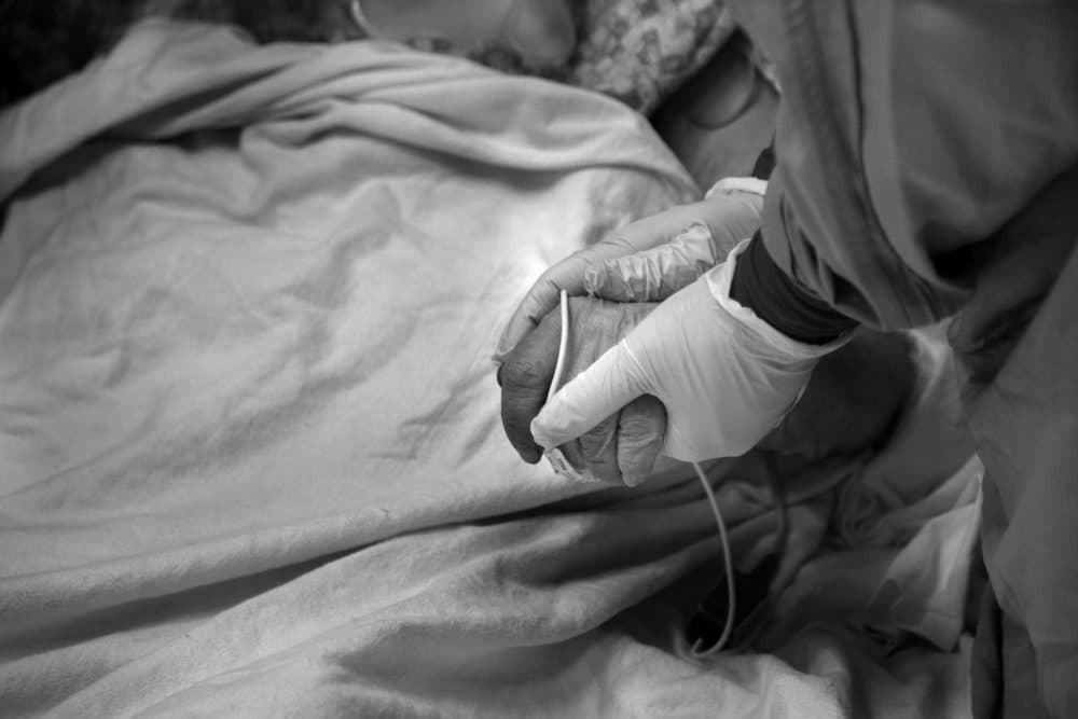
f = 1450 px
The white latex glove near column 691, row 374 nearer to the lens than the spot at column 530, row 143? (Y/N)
Y

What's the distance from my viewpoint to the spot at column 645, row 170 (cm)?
105.4 centimetres

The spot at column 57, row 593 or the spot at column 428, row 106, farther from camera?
The spot at column 428, row 106

